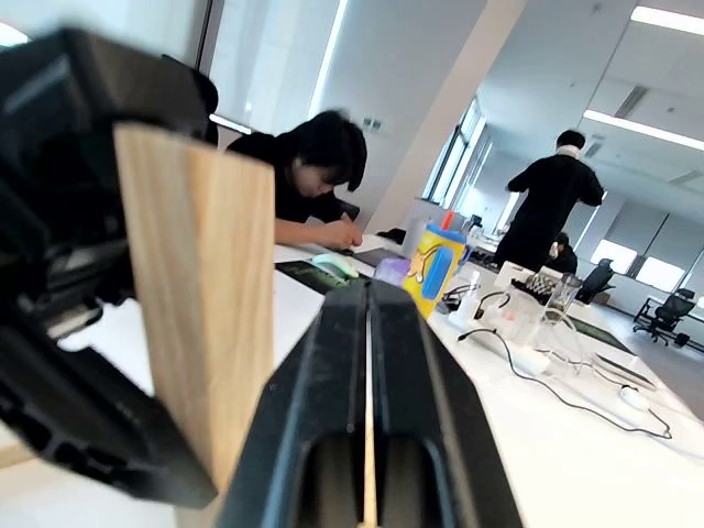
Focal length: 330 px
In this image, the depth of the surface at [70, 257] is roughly 0.100 m.
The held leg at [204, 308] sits 0.090 m from the camera.
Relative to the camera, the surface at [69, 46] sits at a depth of 0.072 m.
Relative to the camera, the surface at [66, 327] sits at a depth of 0.115 m.
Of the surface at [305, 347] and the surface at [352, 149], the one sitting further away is the surface at [352, 149].
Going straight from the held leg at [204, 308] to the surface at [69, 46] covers 0.066 m.
